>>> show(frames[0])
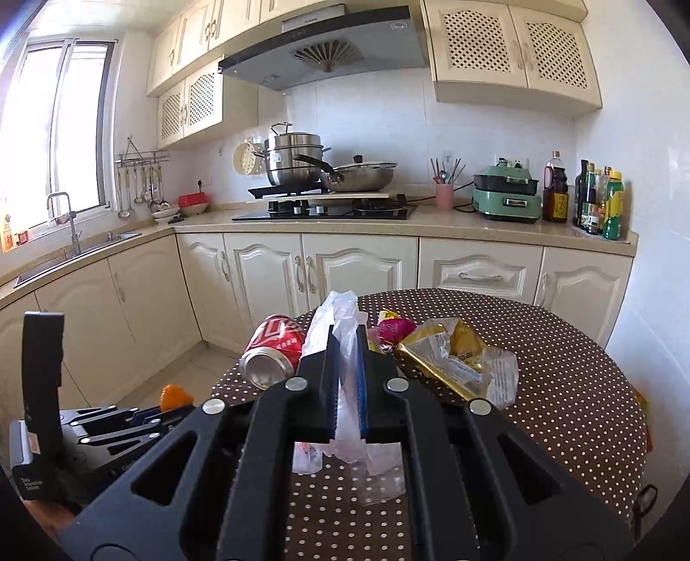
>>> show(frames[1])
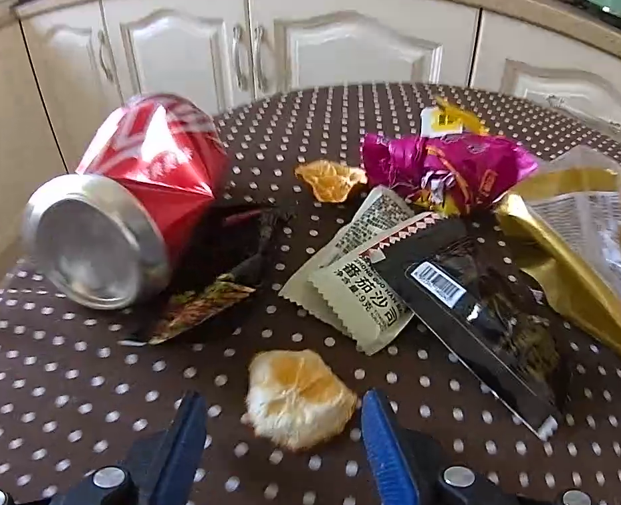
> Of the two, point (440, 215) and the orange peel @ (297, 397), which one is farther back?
Point (440, 215)
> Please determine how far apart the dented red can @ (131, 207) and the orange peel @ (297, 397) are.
8.1 centimeters
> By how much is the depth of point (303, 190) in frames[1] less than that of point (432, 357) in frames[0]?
5.0 centimeters
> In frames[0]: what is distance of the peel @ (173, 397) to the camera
17.2 centimeters
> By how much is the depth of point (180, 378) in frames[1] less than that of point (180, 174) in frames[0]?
152.5 centimeters
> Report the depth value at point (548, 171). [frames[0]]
78.5 centimeters
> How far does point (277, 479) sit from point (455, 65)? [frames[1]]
65.4 centimeters
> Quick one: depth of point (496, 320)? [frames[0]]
39.0 centimeters
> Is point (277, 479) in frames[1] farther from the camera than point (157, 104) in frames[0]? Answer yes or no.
No
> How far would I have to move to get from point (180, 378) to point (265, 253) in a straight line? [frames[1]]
5.9 centimeters
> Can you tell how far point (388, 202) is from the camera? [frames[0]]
108.5 centimeters
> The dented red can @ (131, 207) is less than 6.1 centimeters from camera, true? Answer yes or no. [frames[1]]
No
